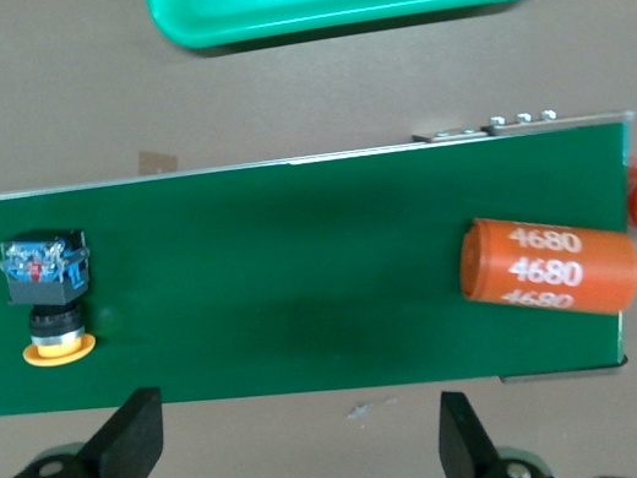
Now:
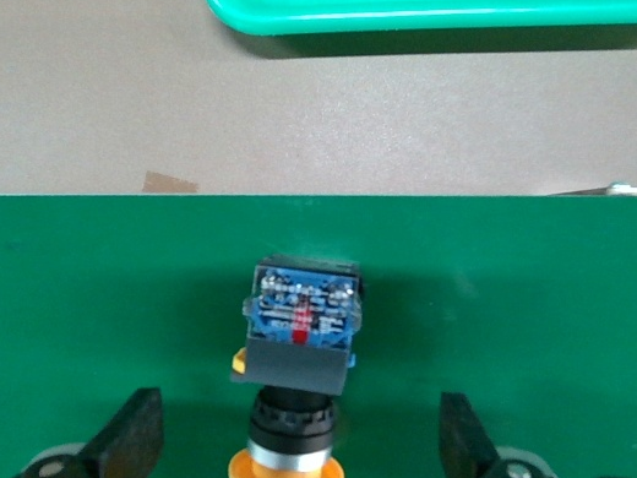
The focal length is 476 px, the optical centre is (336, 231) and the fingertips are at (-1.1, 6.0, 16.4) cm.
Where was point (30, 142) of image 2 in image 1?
[49, 141]
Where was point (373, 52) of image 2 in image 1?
[286, 42]
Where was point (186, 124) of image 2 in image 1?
[160, 114]
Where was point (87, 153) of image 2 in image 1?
[92, 143]
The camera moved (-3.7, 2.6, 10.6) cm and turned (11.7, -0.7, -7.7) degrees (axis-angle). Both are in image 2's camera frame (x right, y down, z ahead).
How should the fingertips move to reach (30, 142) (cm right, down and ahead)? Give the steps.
Match in image 1: (49, 141)
Lens distortion: small
Corrected for the turn = (49, 141) rotated by (-11.7, 0.7, 7.7) degrees = (72, 203)
Parallax in y = 203 - 142 = 61 px
Pixels from centre = 203 - 231 = -28 px
Depth = (focal length * move down - pixels from centre * move ahead) / parallax = (476 * 2.6 - (-28) * 10.6) / 61 = (1237.6 - (-296.8)) / 61 = 1534.4 / 61 = 25.2 cm
Right of the camera ~ -16.4 cm
Down from the camera ~ -4.7 cm
Offset = (right, down, depth) - fingertips = (-16.4, -4.7, 25.2) - (-1.1, 6.0, 16.4) = (-15.3, -10.7, 8.8) cm
Would closing now pinch that exact spot? no
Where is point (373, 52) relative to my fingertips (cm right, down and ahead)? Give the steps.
Match in image 1: (286, 42)
Lens distortion: small
Corrected for the turn = (286, 42) rotated by (-11.7, 0.7, 7.7) degrees = (313, 143)
Parallax in y = 143 - 52 = 91 px
Pixels from centre = 143 - 231 = -88 px
Depth = (focal length * move down - pixels from centre * move ahead) / parallax = (476 * 2.6 - (-88) * 10.6) / 91 = (1237.6 - (-932.8)) / 91 = 2170.4 / 91 = 23.9 cm
Right of the camera = (x - centre x) * depth / focal length = (373 - 336) * 23.9 / 476 = 1.9 cm
Down from the camera = (y - centre y) * depth / focal length = (52 - 231) * 23.9 / 476 = -9.0 cm
Offset = (right, down, depth) - fingertips = (1.9, -9.0, 23.9) - (-1.1, 6.0, 16.4) = (3.0, -15.0, 7.5) cm
Would closing now pinch that exact spot? no
